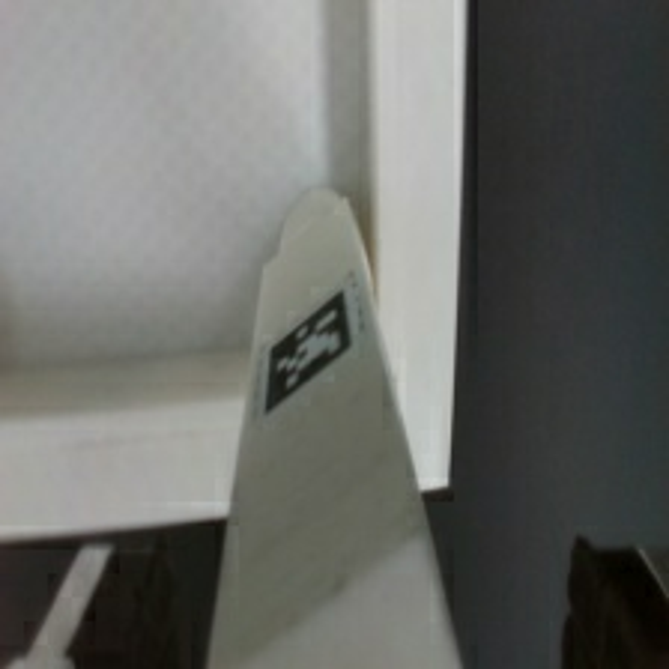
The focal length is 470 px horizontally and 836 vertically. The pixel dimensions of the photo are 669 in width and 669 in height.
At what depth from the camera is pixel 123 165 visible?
0.541 ft

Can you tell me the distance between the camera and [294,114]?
165mm

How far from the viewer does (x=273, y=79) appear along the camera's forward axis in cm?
16.2

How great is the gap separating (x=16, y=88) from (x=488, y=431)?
0.19 meters

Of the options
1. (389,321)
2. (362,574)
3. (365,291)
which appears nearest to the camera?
(362,574)

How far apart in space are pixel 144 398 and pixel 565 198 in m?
0.16

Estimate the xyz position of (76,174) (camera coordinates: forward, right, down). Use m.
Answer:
(0.164, -0.091, -0.030)

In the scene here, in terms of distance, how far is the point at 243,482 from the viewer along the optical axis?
0.272ft

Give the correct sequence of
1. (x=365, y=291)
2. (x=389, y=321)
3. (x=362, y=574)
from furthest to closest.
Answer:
1. (x=389, y=321)
2. (x=365, y=291)
3. (x=362, y=574)

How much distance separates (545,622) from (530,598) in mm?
12

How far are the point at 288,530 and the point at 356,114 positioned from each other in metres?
0.11

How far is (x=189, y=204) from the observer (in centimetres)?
16.9

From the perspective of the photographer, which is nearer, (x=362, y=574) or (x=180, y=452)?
(x=362, y=574)

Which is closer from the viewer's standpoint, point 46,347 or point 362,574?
point 362,574

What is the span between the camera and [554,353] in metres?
0.20

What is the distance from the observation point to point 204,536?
0.20 meters

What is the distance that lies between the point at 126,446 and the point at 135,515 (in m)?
0.01

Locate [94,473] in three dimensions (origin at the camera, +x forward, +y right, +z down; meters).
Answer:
(0.164, -0.085, 0.028)

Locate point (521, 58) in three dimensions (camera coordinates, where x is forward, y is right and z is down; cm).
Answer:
(17.2, 6.6, -5.5)

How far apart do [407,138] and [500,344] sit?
0.08 m

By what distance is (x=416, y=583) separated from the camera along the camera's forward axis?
0.06m

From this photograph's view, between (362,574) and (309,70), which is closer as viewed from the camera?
(362,574)

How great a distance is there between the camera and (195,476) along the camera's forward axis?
0.17 m
